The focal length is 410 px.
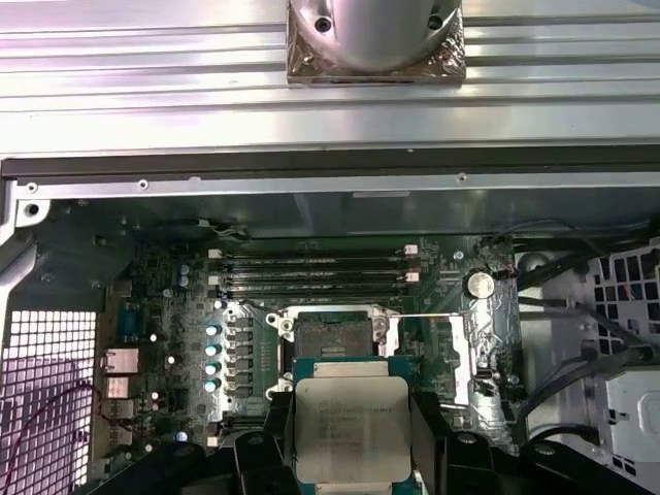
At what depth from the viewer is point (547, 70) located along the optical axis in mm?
358

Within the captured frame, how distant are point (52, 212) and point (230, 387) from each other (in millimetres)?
178

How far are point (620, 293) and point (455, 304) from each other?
0.376 ft

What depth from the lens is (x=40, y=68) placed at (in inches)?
14.48

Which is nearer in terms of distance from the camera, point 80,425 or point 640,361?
point 640,361

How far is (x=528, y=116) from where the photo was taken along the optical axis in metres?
0.353

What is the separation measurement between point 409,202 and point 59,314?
220mm

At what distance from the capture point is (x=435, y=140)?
353 mm

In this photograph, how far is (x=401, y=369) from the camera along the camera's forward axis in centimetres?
15.9

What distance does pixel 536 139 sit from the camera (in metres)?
0.349

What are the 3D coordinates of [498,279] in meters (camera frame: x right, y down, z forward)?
(0.132, 0.022, 0.315)

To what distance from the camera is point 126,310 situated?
309 millimetres

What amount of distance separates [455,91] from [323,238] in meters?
0.179

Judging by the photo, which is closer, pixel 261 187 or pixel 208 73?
pixel 261 187

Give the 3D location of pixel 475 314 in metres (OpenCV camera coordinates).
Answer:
(0.114, 0.047, 0.312)

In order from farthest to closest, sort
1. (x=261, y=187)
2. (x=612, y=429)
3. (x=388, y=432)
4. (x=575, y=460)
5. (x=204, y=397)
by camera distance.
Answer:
1. (x=204, y=397)
2. (x=612, y=429)
3. (x=261, y=187)
4. (x=388, y=432)
5. (x=575, y=460)

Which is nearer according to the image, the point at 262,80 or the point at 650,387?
the point at 650,387

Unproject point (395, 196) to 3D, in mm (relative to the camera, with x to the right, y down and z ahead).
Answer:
(37, -30, 222)

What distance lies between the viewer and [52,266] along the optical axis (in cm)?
21.2

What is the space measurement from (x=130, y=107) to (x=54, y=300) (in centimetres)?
20.1

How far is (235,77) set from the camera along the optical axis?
367mm

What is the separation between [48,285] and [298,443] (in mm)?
167

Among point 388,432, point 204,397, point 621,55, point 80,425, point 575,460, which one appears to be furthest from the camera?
point 621,55
